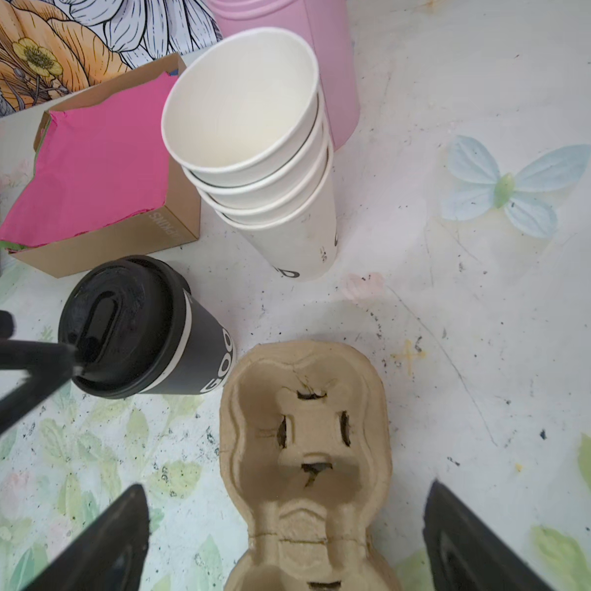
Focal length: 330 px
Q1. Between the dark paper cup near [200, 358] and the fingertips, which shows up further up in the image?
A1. the dark paper cup near [200, 358]

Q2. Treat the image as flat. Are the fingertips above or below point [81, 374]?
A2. below

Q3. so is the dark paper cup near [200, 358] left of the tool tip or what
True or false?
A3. true

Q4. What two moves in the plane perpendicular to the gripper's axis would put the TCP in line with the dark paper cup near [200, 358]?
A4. 2.5 in left, then 1.9 in down

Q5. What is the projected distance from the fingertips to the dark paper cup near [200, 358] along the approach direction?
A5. 5.3 in

